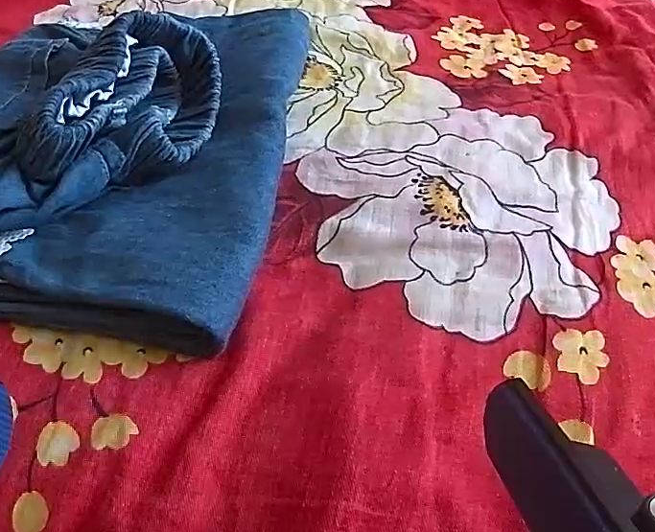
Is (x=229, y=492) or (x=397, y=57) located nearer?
(x=229, y=492)

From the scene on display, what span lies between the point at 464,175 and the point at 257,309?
0.111 m

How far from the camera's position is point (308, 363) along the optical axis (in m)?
0.203

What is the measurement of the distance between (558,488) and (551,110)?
0.259m

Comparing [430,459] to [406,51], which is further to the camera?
[406,51]

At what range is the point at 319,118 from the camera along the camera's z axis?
0.299 m

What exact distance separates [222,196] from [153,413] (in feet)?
0.299

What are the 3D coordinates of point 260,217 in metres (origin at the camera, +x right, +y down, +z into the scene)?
(-0.026, -0.019, 0.229)

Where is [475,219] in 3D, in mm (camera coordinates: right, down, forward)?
(63, -19, 243)

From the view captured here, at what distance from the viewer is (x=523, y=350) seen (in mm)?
203

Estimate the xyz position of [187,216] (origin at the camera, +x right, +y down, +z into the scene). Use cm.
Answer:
(-5.6, -2.0, 22.9)

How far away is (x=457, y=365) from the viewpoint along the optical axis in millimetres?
198

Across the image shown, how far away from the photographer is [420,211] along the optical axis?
24.5 cm

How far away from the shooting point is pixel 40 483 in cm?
17.5

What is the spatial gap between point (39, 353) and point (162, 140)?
0.102 metres

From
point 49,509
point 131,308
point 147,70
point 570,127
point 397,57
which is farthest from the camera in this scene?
point 397,57

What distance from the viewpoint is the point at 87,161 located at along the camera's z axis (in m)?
0.226

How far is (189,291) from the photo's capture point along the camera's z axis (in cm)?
20.0

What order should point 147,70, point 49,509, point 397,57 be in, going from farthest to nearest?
point 397,57 → point 147,70 → point 49,509

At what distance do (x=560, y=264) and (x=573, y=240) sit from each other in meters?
0.016

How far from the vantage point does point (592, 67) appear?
34.4cm

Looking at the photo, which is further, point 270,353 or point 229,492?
point 270,353

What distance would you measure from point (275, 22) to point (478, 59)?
0.435ft
